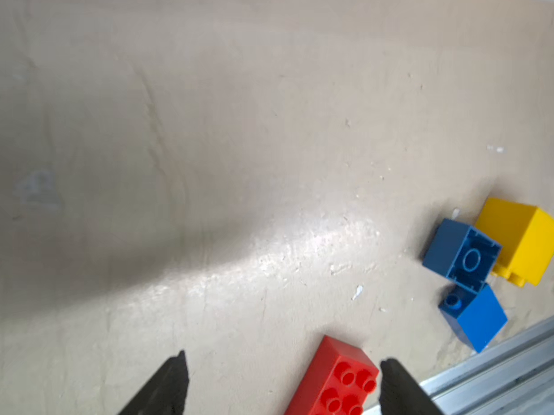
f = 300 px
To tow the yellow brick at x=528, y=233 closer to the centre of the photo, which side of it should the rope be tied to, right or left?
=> Left.
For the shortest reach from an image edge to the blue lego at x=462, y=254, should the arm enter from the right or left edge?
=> Right.
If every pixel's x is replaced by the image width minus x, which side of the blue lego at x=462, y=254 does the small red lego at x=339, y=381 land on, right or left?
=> Right.
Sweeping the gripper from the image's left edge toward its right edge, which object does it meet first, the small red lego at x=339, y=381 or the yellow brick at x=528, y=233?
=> The small red lego.
